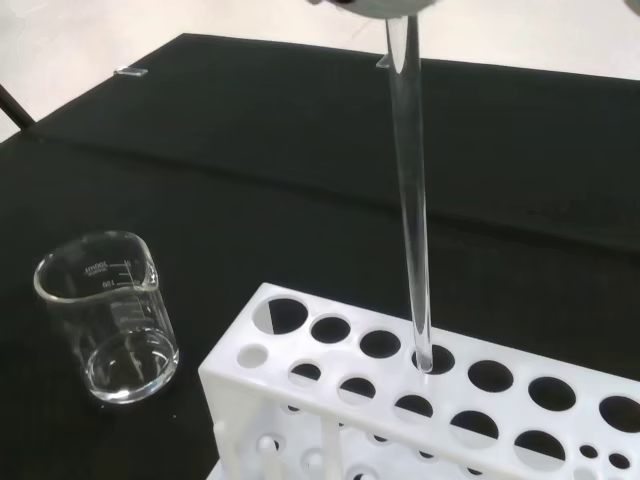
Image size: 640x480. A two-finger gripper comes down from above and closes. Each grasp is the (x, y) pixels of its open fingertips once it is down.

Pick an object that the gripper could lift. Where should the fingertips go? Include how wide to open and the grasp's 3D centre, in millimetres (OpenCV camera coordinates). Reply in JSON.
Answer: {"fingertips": [[43, 347], [178, 293]], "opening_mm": 90, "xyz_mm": [-140, 52, 410]}

